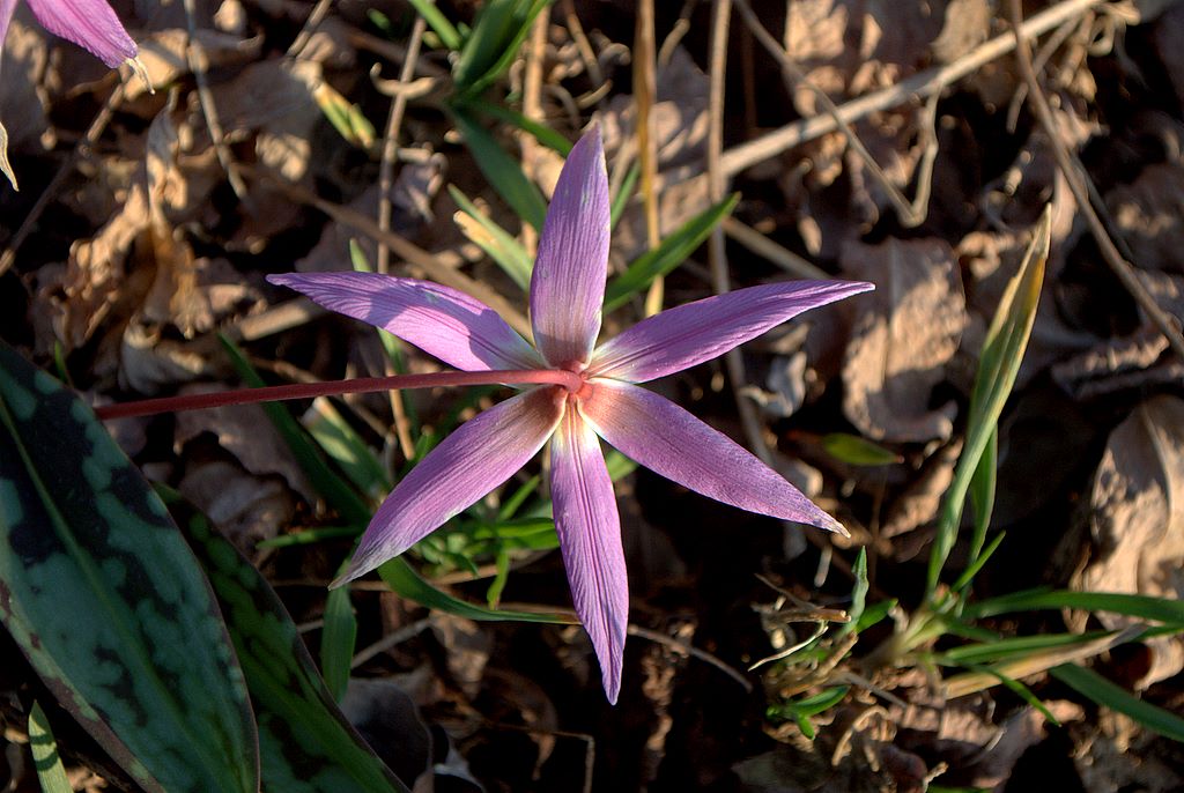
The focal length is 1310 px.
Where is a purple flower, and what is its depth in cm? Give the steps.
Position in the image: (572, 405)
Endpoints: (274, 282), (842, 528)
Size in pixels = √((842 − 274)² + (528 − 282)²) = 619 px
Real size ≈ 6.0 cm
Distance = focal length × real size ÷ size in pixels = 1310 × 6.0 ÷ 619 = 12.7 cm
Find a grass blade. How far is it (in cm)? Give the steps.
Position in the image: (993, 388)
Endpoints: (926, 598), (1046, 207)
Size in pixels = √((1046 − 926)² + (598 − 207)²) = 409 px
Real size ≈ 4.8 cm
Distance = focal length × real size ÷ size in pixels = 1310 × 4.8 ÷ 409 = 15.4 cm
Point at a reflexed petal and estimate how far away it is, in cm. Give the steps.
Position in the image: (591, 543)
Endpoints: (568, 410), (614, 702)
Size in pixels = √((614 − 568)² + (702 − 410)²) = 296 px
Real size ≈ 2.8 cm
Distance = focal length × real size ÷ size in pixels = 1310 × 2.8 ÷ 296 = 12.4 cm
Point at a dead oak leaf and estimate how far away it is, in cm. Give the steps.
Position in the image: (903, 339)
Endpoints: (894, 441), (910, 242)
Size in pixels = √((910 − 894)² + (441 − 242)²) = 200 px
Real size ≈ 2.7 cm
Distance = focal length × real size ÷ size in pixels = 1310 × 2.7 ÷ 200 = 17.7 cm
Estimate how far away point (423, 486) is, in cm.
12.5
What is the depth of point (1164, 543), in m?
0.175
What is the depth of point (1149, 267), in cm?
18.6
